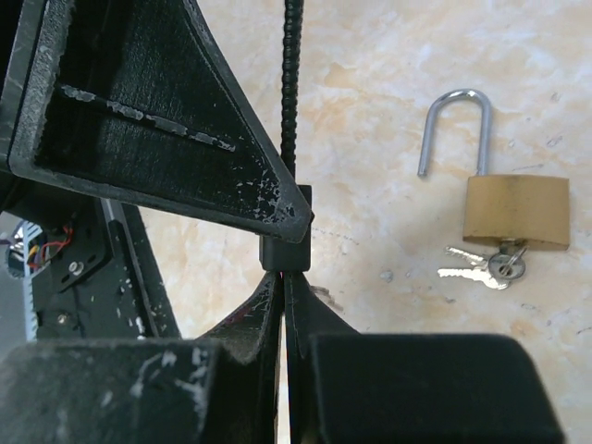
How far is the lock from the closed-fingertip point along each camera axis (x right, y down, z forward)? Report x, y, z in millimetres, measured from the fingertips.
(136, -30, 73)
Using the camera axes x right, y down, z forward, what are the x, y, z coordinates of the thin metal key in millimetres?
(116, 31, 228)
